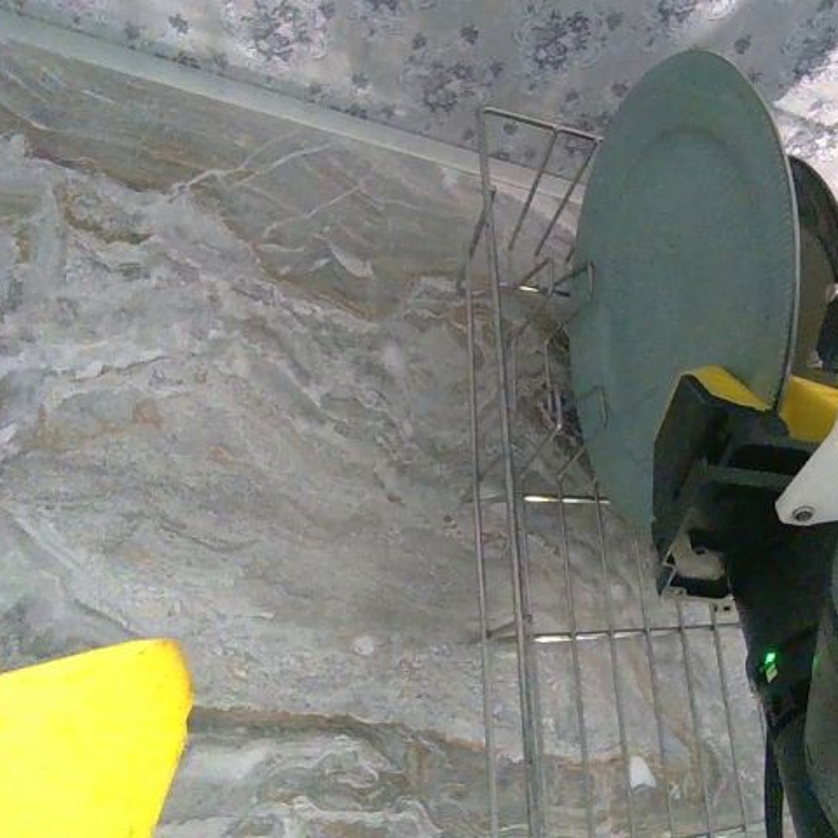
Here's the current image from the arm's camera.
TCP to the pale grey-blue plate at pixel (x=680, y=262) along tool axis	0.259 metres
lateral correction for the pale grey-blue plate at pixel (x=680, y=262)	right
